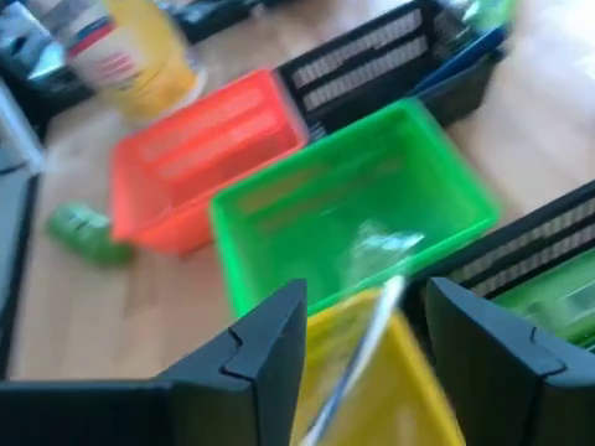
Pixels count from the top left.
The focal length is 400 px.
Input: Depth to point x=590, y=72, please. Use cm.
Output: 29
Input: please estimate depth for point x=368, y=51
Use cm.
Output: 34
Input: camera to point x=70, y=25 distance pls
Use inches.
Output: 14
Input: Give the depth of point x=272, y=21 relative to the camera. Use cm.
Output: 49
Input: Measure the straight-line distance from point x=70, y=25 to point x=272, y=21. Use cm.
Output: 22
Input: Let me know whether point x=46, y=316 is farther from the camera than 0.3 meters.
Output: yes
